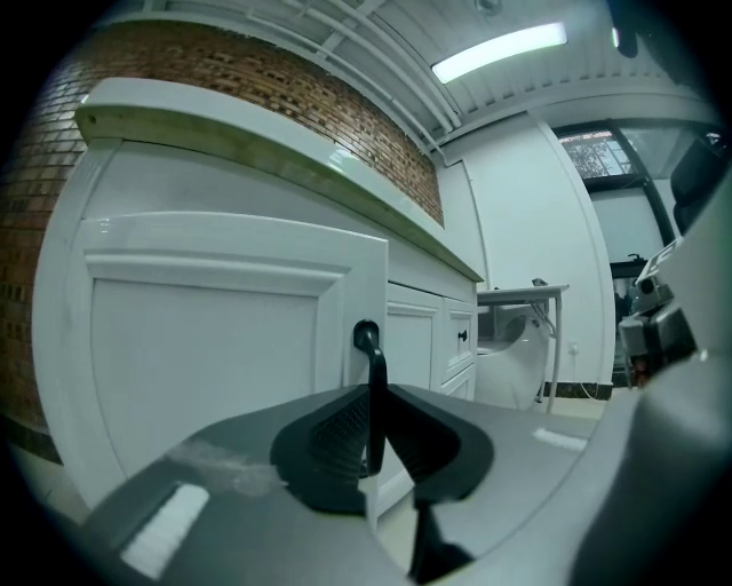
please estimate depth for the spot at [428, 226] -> 32.6 cm
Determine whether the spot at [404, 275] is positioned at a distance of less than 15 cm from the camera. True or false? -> False
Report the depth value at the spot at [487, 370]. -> 72.2 cm
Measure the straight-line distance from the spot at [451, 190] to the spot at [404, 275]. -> 223.0 cm
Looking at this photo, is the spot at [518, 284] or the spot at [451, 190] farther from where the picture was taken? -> The spot at [451, 190]
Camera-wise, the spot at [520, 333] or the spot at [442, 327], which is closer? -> The spot at [442, 327]
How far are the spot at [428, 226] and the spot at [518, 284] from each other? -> 159.0 cm
